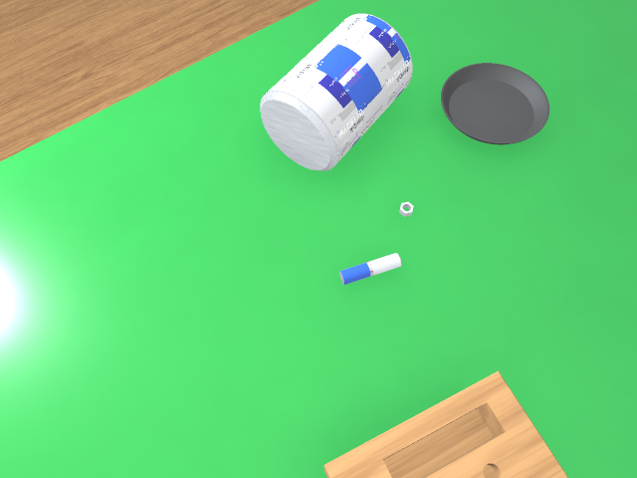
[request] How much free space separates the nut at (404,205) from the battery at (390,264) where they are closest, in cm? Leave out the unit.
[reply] 3.5
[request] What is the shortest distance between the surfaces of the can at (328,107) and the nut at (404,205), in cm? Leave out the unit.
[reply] 5.7
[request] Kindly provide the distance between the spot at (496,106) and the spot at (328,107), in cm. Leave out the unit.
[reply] 17.0
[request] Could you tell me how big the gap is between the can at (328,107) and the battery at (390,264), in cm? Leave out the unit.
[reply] 7.8
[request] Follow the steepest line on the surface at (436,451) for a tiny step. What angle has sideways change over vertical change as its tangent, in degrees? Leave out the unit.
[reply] 90
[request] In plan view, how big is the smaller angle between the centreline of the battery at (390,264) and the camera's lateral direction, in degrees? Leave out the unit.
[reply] 19
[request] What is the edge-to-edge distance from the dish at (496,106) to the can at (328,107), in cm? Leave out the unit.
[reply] 3.1
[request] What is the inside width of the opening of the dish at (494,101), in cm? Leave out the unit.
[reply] 8.7
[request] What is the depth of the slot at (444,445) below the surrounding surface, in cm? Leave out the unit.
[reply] 2.1
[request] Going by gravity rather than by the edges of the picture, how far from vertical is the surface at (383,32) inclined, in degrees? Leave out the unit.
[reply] 72
